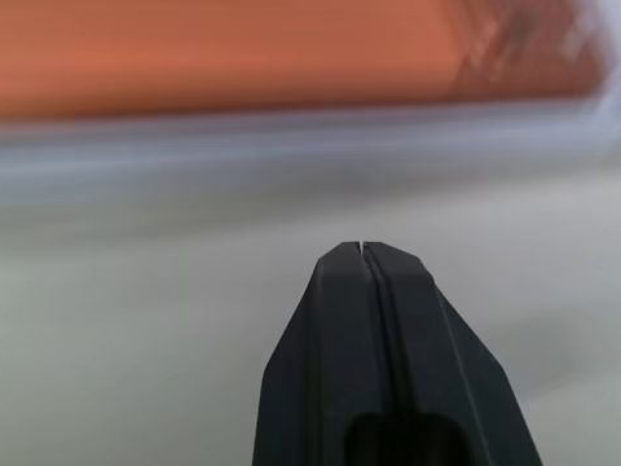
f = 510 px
<question>Give me the range from the camera to the spot at pixel <480, 383>. I need it in cm. Round it. Just the number.</question>
<answer>6</answer>
<question>Depth estimate for the spot at pixel <443, 4>, please. I need it in cm. Round it. Just the number.</question>
<answer>16</answer>
<question>Let me know the depth of the spot at pixel <388, 256>. I need it in cm. Round it. Just the number.</question>
<answer>8</answer>
<question>What's the range from the camera to the spot at pixel <501, 372> in cm? Round it. Just the number.</question>
<answer>7</answer>
<question>Distance of the spot at pixel <430, 347> from the lens in cm? Round it. Just the number.</question>
<answer>6</answer>
